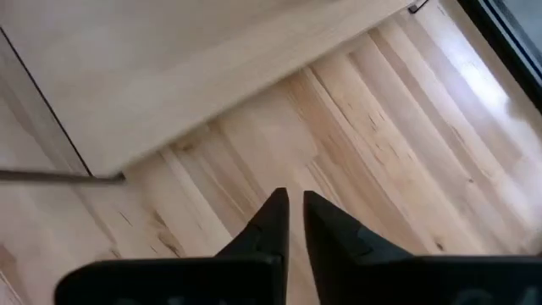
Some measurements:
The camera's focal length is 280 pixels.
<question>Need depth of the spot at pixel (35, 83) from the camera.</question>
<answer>Roughly 9 inches from the viewpoint.</answer>
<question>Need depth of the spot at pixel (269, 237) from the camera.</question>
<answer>Roughly 3 inches from the viewpoint.</answer>
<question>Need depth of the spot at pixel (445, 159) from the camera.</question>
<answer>Roughly 13 inches from the viewpoint.</answer>
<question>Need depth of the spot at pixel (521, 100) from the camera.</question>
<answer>Roughly 14 inches from the viewpoint.</answer>
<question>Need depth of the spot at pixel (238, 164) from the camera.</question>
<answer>Roughly 11 inches from the viewpoint.</answer>
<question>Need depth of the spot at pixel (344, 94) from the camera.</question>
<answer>Roughly 12 inches from the viewpoint.</answer>
